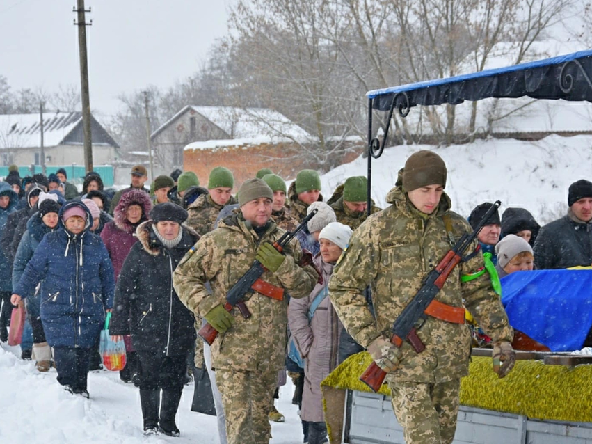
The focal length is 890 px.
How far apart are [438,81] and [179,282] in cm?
230

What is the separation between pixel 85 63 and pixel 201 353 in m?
16.3

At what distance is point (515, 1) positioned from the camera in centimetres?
2580

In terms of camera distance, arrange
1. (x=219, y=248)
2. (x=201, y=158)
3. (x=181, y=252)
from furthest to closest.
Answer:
(x=201, y=158), (x=181, y=252), (x=219, y=248)

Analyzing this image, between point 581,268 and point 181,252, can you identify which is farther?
point 181,252

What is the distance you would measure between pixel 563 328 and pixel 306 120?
25.2 meters

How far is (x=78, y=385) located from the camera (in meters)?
8.02

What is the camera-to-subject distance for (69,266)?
26.0 feet

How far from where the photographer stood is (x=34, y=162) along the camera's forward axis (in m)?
73.1

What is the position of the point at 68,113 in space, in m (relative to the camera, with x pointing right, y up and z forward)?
(-20.00, 9.57, 77.89)

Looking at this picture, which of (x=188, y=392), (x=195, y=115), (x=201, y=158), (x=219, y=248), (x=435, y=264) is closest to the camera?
(x=435, y=264)

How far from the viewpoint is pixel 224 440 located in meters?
6.05

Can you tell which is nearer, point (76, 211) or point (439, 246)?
point (439, 246)

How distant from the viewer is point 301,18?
28.1 meters

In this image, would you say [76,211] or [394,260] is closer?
[394,260]

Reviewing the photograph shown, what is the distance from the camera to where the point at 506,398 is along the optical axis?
4863mm

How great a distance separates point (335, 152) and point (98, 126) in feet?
169

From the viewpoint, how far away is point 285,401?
338 inches

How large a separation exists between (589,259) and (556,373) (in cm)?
275

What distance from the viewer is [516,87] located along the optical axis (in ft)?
19.2

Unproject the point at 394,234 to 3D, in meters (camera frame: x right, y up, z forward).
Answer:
(0.52, -0.07, 4.72)

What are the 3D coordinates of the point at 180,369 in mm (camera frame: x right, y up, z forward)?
(-913, -1163, 7020)

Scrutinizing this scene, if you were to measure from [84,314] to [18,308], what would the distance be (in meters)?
2.32
